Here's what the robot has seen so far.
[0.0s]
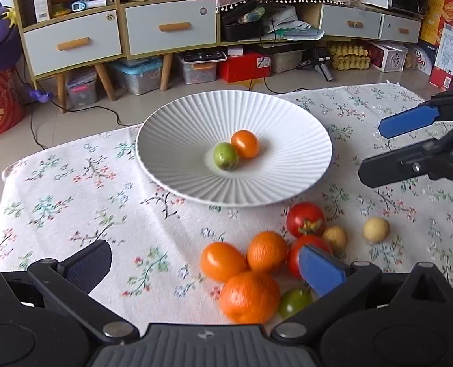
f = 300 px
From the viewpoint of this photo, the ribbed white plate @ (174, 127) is 339 millimetres away.
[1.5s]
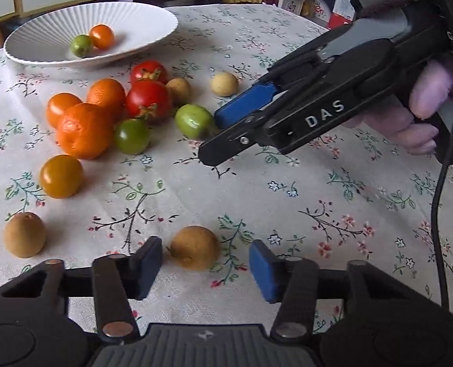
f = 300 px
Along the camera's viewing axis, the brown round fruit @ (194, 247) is 148 millimetres out.
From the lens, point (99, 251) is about 157 millimetres away.
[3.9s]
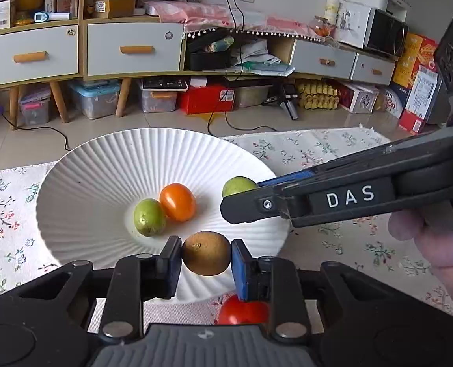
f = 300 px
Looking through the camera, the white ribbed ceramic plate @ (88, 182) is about 244 millimetres away.
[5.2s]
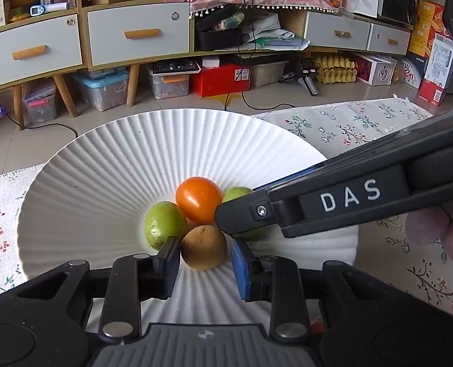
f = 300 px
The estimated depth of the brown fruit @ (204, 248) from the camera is 144 millimetres.
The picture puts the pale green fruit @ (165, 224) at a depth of 167 millimetres.
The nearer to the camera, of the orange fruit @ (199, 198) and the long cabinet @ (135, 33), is the orange fruit.
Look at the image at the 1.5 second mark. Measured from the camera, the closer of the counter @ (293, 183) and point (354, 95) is point (354, 95).
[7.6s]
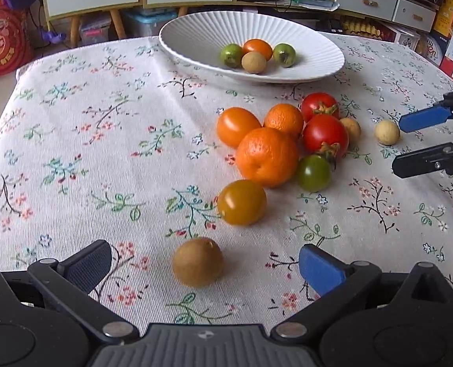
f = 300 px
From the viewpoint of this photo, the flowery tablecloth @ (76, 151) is 214 millimetres away.
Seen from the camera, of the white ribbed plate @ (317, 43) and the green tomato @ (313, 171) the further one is the white ribbed plate.
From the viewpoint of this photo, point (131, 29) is 1108 millimetres away.
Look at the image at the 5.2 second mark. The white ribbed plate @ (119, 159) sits 216 millimetres from the camera.
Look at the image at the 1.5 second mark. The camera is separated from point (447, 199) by 245 millimetres.
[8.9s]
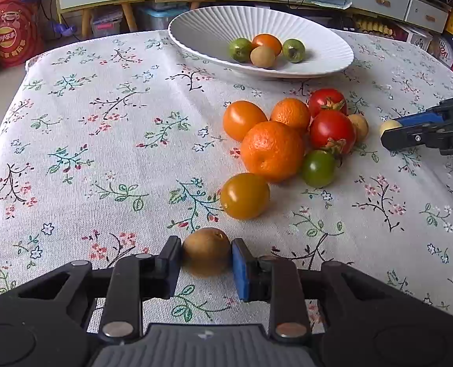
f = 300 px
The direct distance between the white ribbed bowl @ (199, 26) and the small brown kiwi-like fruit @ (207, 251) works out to 285 millimetres.
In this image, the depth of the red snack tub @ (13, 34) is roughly 840 millimetres.
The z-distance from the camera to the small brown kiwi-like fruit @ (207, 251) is 140 millimetres.
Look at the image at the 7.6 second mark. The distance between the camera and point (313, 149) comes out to 219 millimetres.
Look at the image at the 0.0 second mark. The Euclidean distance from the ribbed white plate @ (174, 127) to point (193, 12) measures 879 millimetres.
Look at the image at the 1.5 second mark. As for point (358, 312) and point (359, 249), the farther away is point (359, 249).
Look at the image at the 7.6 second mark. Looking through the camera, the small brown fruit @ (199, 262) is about 143 millimetres away.
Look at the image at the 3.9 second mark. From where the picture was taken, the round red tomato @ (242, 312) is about 171 millimetres away.
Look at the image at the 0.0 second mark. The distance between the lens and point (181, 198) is 285 millimetres.
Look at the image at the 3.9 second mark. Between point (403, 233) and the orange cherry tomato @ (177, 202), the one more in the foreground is point (403, 233).
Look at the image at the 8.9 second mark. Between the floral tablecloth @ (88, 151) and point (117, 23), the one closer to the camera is the floral tablecloth @ (88, 151).
